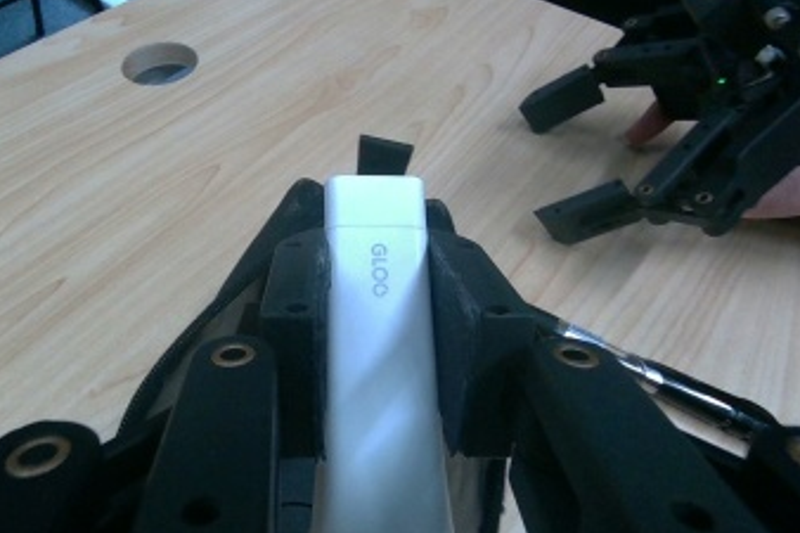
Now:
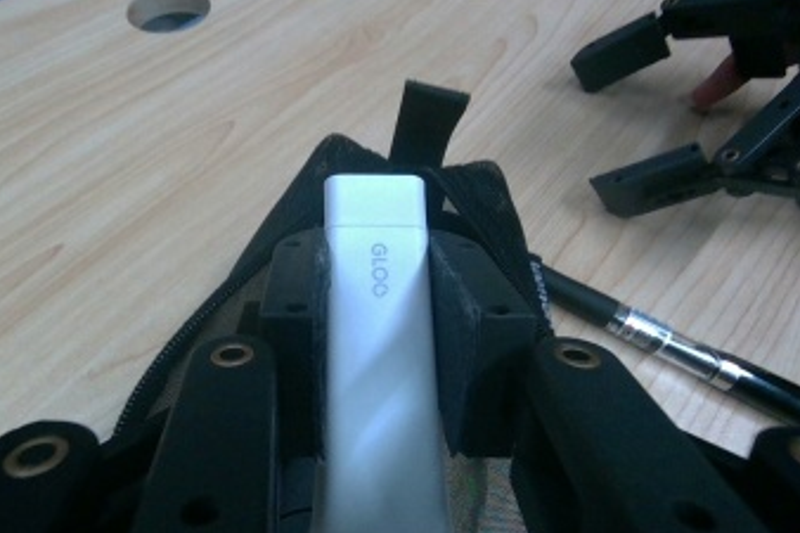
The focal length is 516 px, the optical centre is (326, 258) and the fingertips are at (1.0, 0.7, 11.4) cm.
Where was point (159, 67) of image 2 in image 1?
[152, 116]
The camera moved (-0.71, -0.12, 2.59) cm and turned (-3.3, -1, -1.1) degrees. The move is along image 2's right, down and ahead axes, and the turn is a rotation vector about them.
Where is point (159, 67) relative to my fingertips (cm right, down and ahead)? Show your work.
In image 1: (152, 116)
Lens distortion: small
Corrected for the turn = (152, 116) rotated by (3.3, 1, 1.1) degrees = (162, 81)
Shift in y = 81 - 67 = 14 px
Pixels from centre = 81 - 258 = -177 px
Depth = (focal length × move down - pixels from centre × move ahead) / shift = (516 × (-0.12) - (-177) × 2.59) / 14 = (-61.92 - (-458.43)) / 14 = 396.51 / 14 = 28.3 cm
Right of the camera = (x - centre x) × depth / focal length = (159 - 326) × 28.3 / 516 = -9.2 cm
Down from the camera = (y - centre y) × depth / focal length = (67 - 258) × 28.3 / 516 = -10.5 cm
From the fingertips = (right, down, depth) - fingertips = (-9.2, -10.5, 28.3) - (1.0, 0.7, 11.4) = (-10.2, -11.2, 16.9) cm
Between the fingers? no
